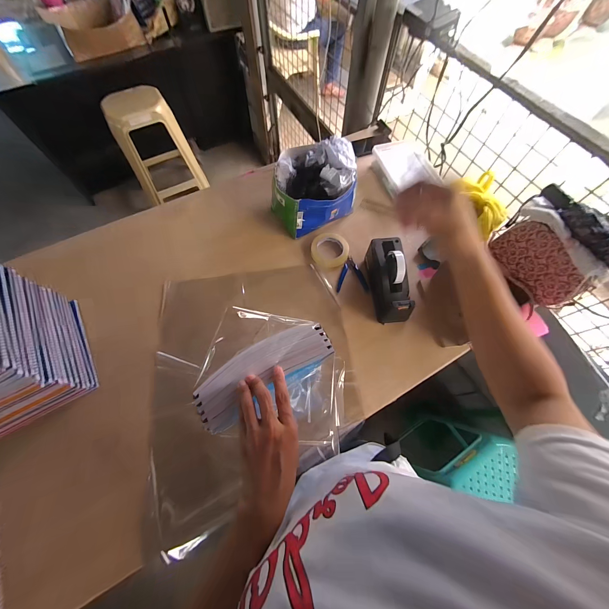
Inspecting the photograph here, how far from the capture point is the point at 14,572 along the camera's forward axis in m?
0.483

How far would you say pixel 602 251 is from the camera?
22.41 inches

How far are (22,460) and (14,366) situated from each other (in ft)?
0.857

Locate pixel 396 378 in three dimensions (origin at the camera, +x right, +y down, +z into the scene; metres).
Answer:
(0.225, 0.181, 0.629)

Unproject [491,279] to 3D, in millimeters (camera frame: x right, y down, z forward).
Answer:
(218, -30, 300)

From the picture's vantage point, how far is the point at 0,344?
17.10 inches

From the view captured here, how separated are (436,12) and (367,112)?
34.5 cm

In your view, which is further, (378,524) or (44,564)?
(44,564)

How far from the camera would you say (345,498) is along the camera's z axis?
23.9cm

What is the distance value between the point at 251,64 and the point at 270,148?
0.535m

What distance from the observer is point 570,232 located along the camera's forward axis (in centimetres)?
59.3

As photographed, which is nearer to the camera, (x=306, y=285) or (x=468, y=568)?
(x=468, y=568)

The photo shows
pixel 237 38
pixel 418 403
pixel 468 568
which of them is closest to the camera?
pixel 468 568

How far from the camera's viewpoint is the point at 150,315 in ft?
2.189

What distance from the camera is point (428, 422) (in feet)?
4.494

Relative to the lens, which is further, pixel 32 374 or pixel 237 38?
pixel 237 38

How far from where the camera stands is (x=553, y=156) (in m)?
0.620

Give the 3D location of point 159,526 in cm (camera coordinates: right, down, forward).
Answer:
(-29.4, 45.0, 52.1)

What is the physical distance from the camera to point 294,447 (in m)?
0.311

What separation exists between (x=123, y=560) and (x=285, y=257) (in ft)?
2.594

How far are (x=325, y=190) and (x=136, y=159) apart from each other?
70.46 inches

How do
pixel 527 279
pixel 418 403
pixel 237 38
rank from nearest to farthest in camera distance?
pixel 527 279 → pixel 418 403 → pixel 237 38

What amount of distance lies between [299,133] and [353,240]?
1.306 metres
